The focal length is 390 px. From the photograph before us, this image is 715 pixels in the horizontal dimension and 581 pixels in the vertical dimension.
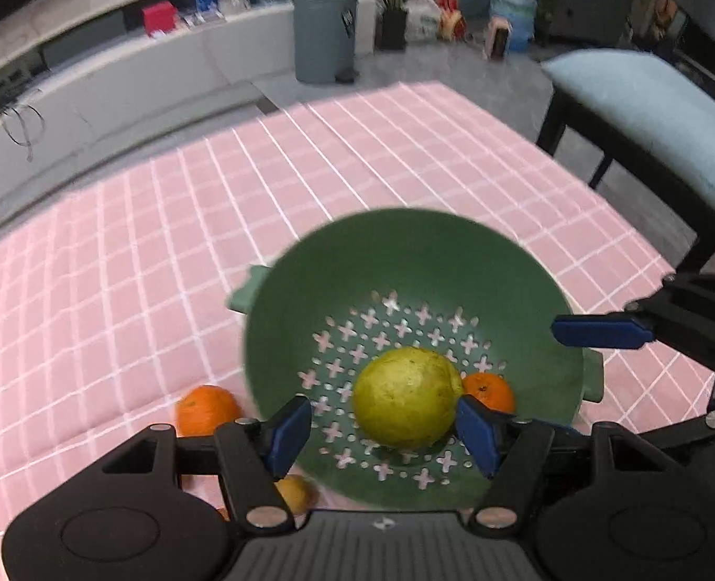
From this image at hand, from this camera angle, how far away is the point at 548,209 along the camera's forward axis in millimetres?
395

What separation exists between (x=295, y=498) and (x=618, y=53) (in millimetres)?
898

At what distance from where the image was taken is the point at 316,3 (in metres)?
1.14

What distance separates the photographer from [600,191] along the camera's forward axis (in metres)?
1.08

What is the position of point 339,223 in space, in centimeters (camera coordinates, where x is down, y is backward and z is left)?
(-4.4, -25.9, 1.2)

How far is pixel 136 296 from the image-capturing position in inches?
12.55

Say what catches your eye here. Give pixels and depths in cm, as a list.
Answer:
- yellow-green pear [405, 398]: 20.6 cm
- green colander [412, 253]: 29.0 cm
- light blue cushion [664, 134]: 40.1 cm
- yellowish fruit [293, 492]: 21.3 cm
- small orange [488, 390]: 23.2 cm
- grey bin [324, 33]: 125.1 cm

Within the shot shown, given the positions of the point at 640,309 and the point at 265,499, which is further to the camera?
the point at 640,309

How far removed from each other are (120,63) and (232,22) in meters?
0.46

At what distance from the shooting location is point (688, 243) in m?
0.97

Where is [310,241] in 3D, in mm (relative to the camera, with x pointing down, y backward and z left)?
(-32, -251, 31)

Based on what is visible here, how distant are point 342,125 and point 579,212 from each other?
1.031ft

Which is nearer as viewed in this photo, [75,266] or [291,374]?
[291,374]

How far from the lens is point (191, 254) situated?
1.138 ft

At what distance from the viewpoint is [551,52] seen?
2.02 metres

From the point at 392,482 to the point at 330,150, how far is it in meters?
0.37

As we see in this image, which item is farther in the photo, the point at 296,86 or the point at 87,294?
the point at 296,86

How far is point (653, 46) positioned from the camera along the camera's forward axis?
92.05 inches
